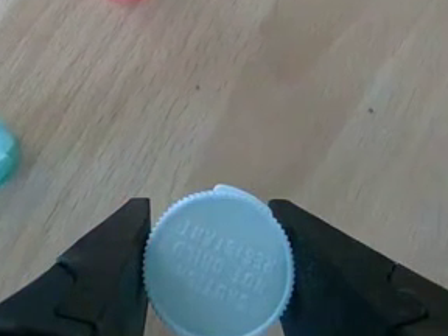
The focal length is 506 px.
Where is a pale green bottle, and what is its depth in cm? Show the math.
Location: (217, 265)
Endpoints: (153, 308), (282, 230)
Span in the image = √((282 − 153)² + (308 − 230)²) = 151 px
Physical span ≈ 2.5 cm
Distance from the camera = focal length × physical span / span in the image = 506 × 2.5 / 151 = 8.4 cm
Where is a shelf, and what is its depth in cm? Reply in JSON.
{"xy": [324, 39], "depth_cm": 16.6}
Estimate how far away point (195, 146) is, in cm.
15.7
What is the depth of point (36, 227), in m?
0.151
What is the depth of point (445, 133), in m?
0.154
